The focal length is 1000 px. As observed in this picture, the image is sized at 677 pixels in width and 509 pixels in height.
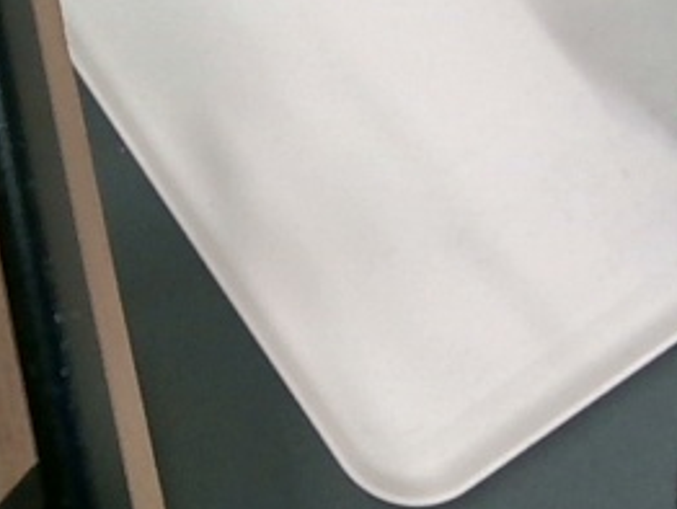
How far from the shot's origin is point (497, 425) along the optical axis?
15.68 inches

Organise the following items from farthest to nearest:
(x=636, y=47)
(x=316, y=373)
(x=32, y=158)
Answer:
(x=316, y=373) → (x=636, y=47) → (x=32, y=158)

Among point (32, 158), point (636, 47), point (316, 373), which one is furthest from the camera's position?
point (316, 373)

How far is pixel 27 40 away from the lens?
13.9 centimetres

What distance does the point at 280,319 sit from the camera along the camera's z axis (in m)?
0.411

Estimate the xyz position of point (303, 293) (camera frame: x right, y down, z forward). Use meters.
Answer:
(-0.013, 0.015, 0.409)

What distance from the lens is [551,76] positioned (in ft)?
1.271

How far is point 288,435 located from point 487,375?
8.4 centimetres

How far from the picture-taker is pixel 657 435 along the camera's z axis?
1.273 ft

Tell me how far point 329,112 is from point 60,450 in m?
0.286

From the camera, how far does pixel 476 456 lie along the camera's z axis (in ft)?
1.313

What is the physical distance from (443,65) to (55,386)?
0.949 ft

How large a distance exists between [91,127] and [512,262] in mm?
183

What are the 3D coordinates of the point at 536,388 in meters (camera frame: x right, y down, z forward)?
(0.078, 0.052, 0.395)

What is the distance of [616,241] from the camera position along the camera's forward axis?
38.6 cm

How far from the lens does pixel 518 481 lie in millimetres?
399

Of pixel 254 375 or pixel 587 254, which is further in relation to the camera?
pixel 254 375

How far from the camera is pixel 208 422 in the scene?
421mm

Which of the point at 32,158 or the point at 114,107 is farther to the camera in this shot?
the point at 114,107

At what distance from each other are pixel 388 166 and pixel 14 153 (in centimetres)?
27.6

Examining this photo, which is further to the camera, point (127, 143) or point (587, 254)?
point (127, 143)

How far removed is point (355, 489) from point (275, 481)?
3.3 centimetres

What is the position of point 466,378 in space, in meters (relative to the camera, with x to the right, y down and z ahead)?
(0.051, 0.049, 0.400)
